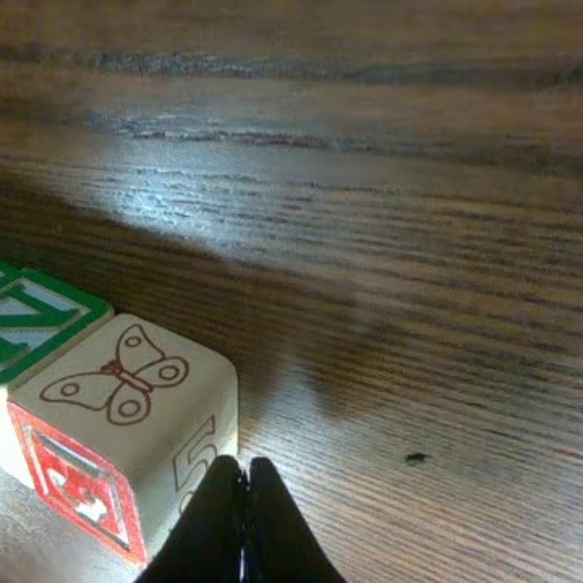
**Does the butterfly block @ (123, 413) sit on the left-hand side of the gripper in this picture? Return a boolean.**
true

